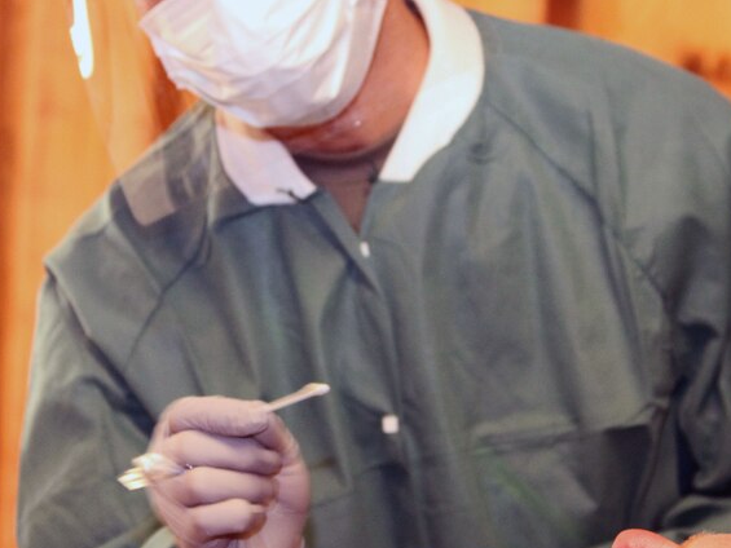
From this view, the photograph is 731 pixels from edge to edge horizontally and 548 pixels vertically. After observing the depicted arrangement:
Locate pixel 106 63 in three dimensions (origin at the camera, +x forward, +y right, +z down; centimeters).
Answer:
(98, -18, -15)

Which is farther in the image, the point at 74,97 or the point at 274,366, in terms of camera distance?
the point at 74,97

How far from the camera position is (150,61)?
3.23 feet

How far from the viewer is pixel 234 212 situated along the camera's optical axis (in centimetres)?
99

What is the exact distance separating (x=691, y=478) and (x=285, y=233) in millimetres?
422

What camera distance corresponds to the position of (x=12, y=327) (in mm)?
1917

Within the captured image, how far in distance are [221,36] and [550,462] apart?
39 centimetres

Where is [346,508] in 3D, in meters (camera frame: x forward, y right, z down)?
(0.96, -0.01, 0.16)

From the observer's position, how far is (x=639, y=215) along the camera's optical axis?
1.10m

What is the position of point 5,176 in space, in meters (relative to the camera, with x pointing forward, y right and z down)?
(1.83, -0.47, -0.13)

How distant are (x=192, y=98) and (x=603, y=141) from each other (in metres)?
0.34

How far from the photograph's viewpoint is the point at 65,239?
107 cm

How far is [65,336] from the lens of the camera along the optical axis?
1027 mm

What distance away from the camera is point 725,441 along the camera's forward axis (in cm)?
113

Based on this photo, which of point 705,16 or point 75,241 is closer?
point 75,241

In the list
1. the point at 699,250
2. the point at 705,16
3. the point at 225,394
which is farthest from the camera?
the point at 705,16

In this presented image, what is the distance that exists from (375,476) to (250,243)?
188mm

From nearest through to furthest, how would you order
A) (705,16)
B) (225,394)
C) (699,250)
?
1. (225,394)
2. (699,250)
3. (705,16)

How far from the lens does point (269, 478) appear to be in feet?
2.80

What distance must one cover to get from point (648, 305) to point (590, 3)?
982 millimetres

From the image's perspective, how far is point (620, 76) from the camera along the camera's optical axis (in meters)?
1.20

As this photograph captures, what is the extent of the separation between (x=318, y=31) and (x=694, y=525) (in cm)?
48
